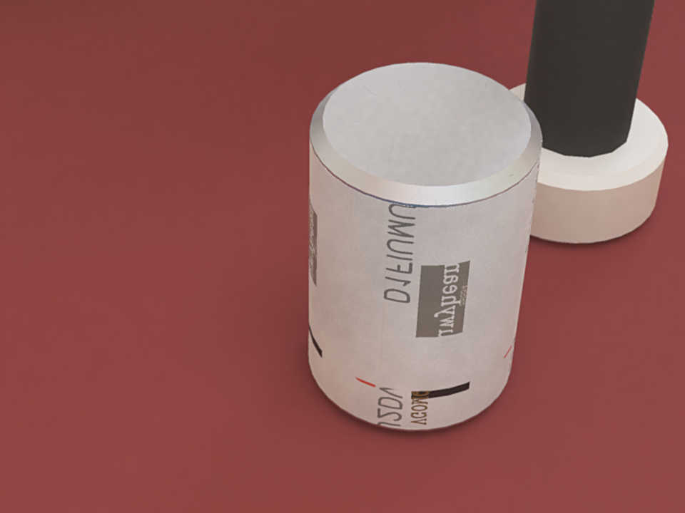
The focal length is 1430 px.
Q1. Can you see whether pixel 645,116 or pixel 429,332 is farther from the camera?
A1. pixel 645,116

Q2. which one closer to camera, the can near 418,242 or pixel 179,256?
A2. the can near 418,242

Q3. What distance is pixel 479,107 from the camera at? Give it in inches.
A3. around 18.0 inches

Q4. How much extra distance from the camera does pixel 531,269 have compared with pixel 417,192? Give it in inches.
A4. around 5.4 inches

